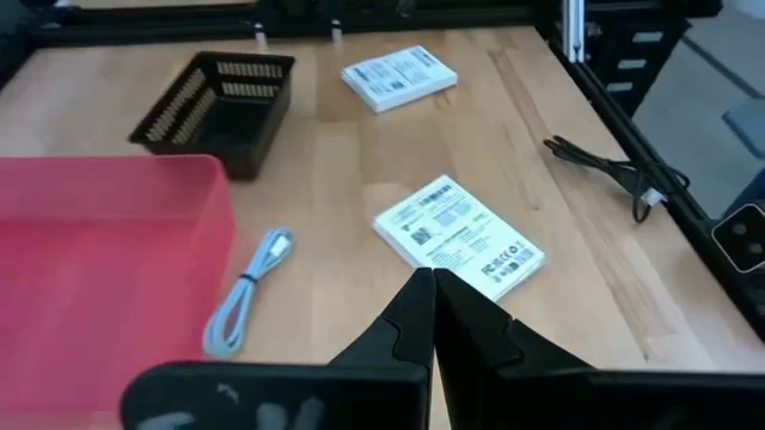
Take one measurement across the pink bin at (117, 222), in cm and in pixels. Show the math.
True size ≈ 18.0 cm
Opposite edges: (117, 158), (117, 404)
Size in the image = 404 - 158 = 246 px
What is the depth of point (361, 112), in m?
0.45
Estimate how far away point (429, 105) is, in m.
0.46
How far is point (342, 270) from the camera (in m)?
0.32
